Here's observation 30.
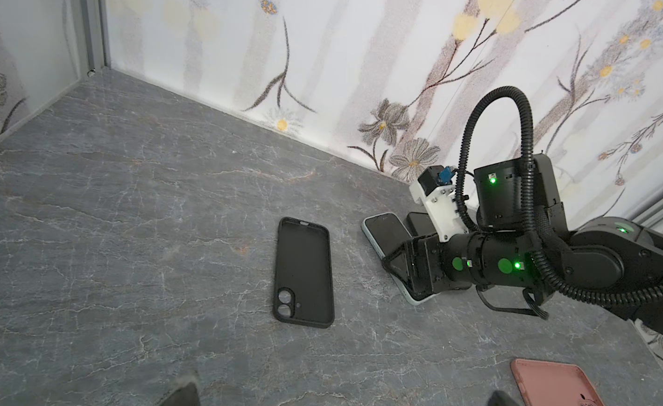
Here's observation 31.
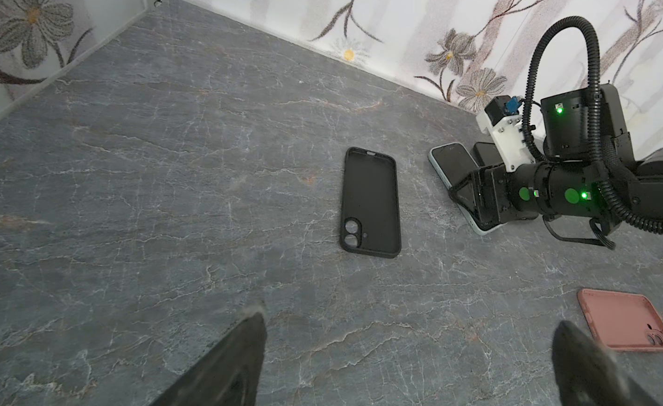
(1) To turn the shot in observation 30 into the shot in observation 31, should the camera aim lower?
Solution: Yes
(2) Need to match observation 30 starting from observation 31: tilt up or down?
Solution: Up
